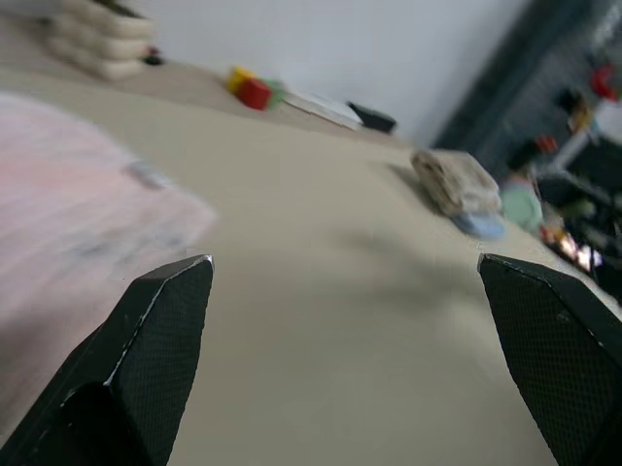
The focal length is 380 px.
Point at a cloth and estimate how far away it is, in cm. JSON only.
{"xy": [457, 182], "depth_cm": 66.1}
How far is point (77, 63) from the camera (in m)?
0.47
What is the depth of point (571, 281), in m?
0.07
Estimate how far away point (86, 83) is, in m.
0.44
